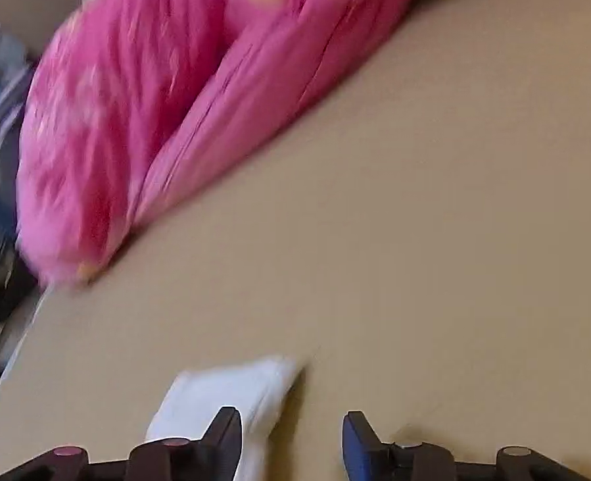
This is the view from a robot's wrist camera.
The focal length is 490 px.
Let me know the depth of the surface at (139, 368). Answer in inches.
about 15.1in
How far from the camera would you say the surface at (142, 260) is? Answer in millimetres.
about 572mm
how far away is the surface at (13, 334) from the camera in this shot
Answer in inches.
about 61.3in
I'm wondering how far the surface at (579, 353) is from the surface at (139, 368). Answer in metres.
about 0.340m
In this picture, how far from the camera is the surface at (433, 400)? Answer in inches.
about 6.5in
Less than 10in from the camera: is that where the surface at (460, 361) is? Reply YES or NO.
YES
